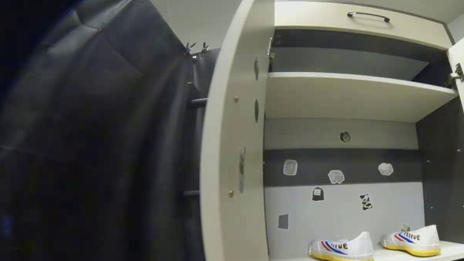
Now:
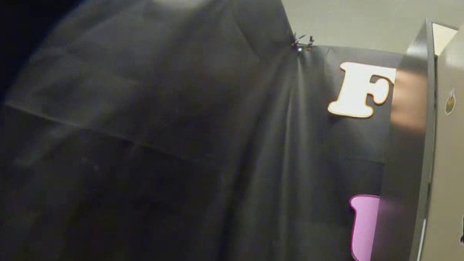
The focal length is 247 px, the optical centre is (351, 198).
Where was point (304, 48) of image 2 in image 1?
[198, 55]
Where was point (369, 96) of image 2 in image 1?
hidden
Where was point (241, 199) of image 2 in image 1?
[146, 200]
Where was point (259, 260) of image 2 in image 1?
[175, 256]
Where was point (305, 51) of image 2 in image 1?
[199, 57]
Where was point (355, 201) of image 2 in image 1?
hidden
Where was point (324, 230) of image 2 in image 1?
hidden
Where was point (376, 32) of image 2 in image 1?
hidden
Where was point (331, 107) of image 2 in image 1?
hidden
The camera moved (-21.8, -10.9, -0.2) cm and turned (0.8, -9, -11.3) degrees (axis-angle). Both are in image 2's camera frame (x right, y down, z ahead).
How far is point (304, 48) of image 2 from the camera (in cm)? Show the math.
In image 1: (198, 55)
Lens distortion: too large to triangulate
Depth by eye: about 92.8 cm
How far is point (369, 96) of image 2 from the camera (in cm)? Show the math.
In image 1: hidden, so can't triangulate
Depth by eye: about 90.8 cm
